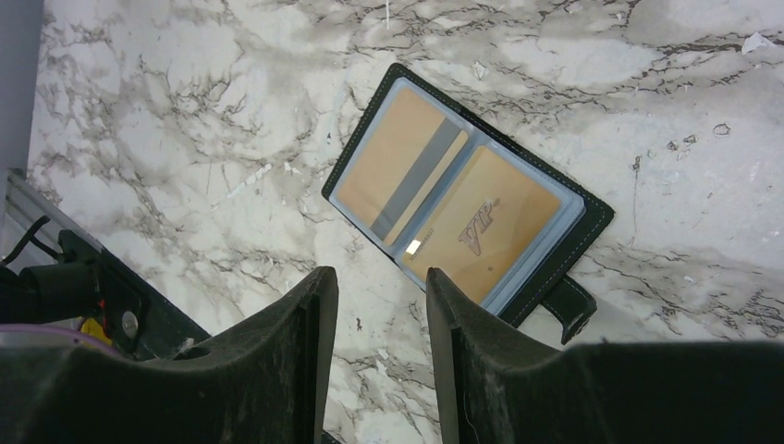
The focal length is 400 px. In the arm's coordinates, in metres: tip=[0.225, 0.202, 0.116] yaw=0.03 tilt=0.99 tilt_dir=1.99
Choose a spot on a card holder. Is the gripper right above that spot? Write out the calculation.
Card holder: pixel (420, 136)
Going straight down, the gripper lands at: (467, 257)
Error right in the picture ≈ -0.028 m
Error up in the picture ≈ 0.072 m
Picture right, in the arm's axes = (cos(yaw), sin(yaw)) = (cos(0.03), sin(0.03)) = (1.000, 0.030)
Picture up, in the arm's axes = (-sin(yaw), cos(yaw)) = (-0.030, 1.000)
Move = error right × picture right + error up × picture up = -0.028 × (1.000, 0.030) + 0.072 × (-0.030, 1.000) = (-0.030, 0.071) m
Goal = tip + move = (0.225, 0.202) + (-0.030, 0.071) = (0.195, 0.273) m
Distance to move = √((-0.030)² + 0.071²) = 0.077 m
Lined up (within 0.02 m)? 0.077 ≥ 0.02, so no
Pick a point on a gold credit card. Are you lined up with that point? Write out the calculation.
Gold credit card: pixel (496, 208)
Going straight down, the gripper lands at: (467, 257)
Error right in the picture ≈ 0.017 m
Error up in the picture ≈ 0.028 m
Picture right, in the arm's axes = (cos(yaw), sin(yaw)) = (cos(0.03), sin(0.03)) = (1.000, 0.030)
Picture up, in the arm's axes = (-sin(yaw), cos(yaw)) = (-0.030, 1.000)
Move = error right × picture right + error up × picture up = 0.017 × (1.000, 0.030) + 0.028 × (-0.030, 1.000) = (0.016, 0.029) m
Goal = tip + move = (0.225, 0.202) + (0.016, 0.029) = (0.241, 0.231) m
Distance to move = √(0.016² + 0.029²) = 0.033 m
Lined up (within 0.02 m)? 0.033 ≥ 0.02, so no
